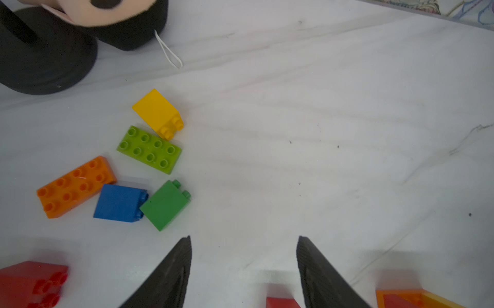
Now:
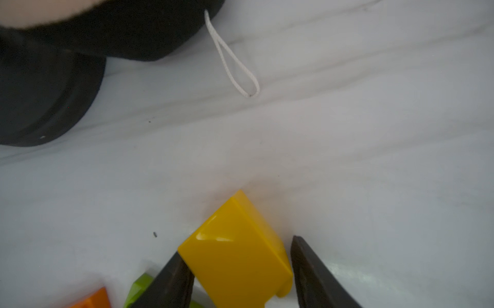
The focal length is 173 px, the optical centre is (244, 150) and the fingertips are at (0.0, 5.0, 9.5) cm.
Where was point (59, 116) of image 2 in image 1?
[72, 75]
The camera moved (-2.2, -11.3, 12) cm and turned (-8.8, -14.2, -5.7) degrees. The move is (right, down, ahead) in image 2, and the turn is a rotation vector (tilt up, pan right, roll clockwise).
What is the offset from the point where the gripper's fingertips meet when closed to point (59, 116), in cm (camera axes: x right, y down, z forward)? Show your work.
Same point in image 1: (72, 75)
Lens distortion: small
Corrected for the turn = (72, 75) rotated by (8.8, 14.2, 5.7) degrees = (140, 45)
Parallax in x = 140 - 59 = 81 px
Pixels from centre = 140 - 244 = -104 px
Depth = (focal length × move right - pixels from centre × move ahead) / parallax = (173 × (-2.2) - (-104) × 12) / 81 = (-380.6 - (-1248)) / 81 = 867.4 / 81 = 10.7 cm
Right of the camera ≈ -11.5 cm
Down from the camera ≈ -1.9 cm
Offset = (right, down, depth) - fingertips = (-11.5, -1.9, 10.7) - (0.0, 5.0, 9.5) = (-11.5, -6.9, 1.2) cm
Would closing now pinch that exact spot? no
